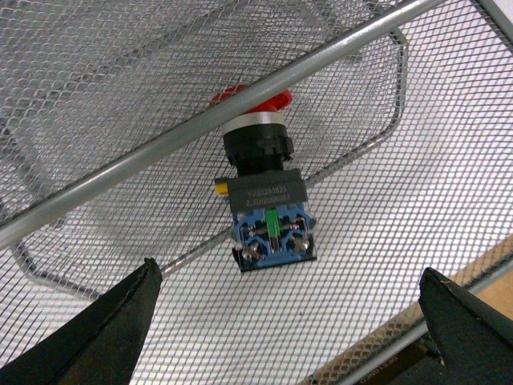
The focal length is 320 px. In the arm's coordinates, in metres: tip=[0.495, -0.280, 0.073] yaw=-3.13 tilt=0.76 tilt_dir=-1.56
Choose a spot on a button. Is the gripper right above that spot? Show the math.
Button: at (268, 209)
Going straight down, the gripper lands at: (275, 267)
Gap right in the image ≈ -0.003 m
Gap up in the image ≈ 0.024 m
Image right, in the arm's axes = (cos(yaw), sin(yaw)) = (cos(-3.13), sin(-3.13)) = (-1.000, -0.012)
Image up, in the arm's axes = (-sin(yaw), cos(yaw)) = (0.012, -1.000)
Move = gap right * image right + gap up * image up = -0.003 * (-1.000, -0.012) + 0.024 * (0.012, -1.000) = (0.003, -0.024) m
Target = tip + move = (0.495, -0.280) + (0.003, -0.024) = (0.498, -0.304) m
Distance to move = sqrt(0.003^2 + (-0.024)^2) = 0.024 m
Lined up (within 0.02 m)? 0.024 >= 0.02, so no
